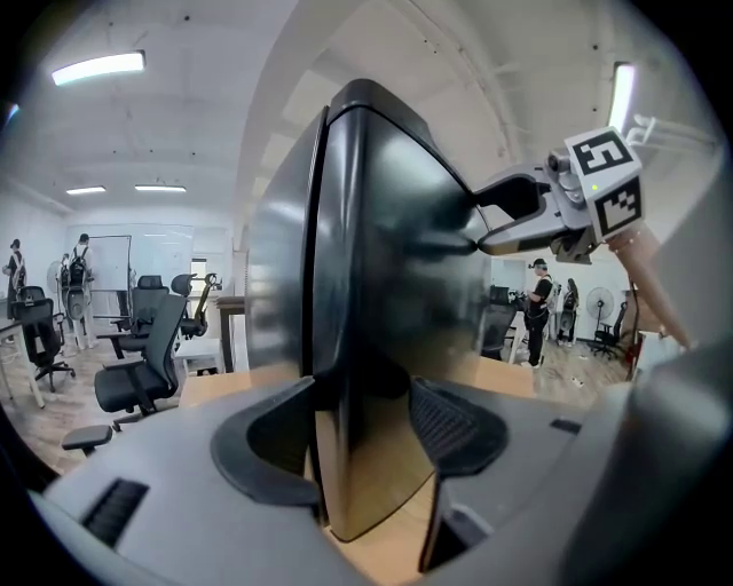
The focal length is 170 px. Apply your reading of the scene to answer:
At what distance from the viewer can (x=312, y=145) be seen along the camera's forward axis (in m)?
0.103

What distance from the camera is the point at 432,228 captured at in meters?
0.119

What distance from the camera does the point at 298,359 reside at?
11.0 cm

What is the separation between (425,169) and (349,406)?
0.169m

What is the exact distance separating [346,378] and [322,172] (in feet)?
0.415

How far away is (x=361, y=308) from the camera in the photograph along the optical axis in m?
0.087

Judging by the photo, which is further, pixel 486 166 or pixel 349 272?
pixel 486 166

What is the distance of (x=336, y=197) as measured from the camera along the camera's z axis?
88mm

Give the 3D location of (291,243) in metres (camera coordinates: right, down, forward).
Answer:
(-0.053, -0.035, 0.115)

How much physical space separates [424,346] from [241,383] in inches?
25.07

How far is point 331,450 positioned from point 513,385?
2.696 ft

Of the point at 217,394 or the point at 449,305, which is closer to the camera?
the point at 449,305

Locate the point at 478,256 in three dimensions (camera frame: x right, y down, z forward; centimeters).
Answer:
(13.7, -4.4, 18.8)

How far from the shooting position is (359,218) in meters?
0.083

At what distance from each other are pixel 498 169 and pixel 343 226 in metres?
4.568

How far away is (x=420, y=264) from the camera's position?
113 millimetres

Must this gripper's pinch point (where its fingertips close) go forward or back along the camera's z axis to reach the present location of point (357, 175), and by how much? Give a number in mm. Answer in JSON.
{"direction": "back", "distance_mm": 28}

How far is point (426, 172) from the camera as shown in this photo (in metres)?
0.113

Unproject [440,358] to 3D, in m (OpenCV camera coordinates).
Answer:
(0.064, 0.056, 0.137)

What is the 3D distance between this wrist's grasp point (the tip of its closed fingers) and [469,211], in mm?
179

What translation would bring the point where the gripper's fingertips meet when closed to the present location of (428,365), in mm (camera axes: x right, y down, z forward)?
(41, 4, 16)

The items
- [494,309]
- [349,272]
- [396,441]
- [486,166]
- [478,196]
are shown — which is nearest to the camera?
[349,272]

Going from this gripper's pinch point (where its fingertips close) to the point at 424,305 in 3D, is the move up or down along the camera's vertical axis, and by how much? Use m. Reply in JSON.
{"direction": "up", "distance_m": 0.045}

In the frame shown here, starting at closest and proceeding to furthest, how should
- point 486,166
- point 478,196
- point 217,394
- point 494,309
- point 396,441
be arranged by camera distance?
point 396,441
point 478,196
point 217,394
point 494,309
point 486,166

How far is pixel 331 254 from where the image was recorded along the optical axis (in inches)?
3.57

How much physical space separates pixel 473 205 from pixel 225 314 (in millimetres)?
880

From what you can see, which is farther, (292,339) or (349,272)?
(292,339)
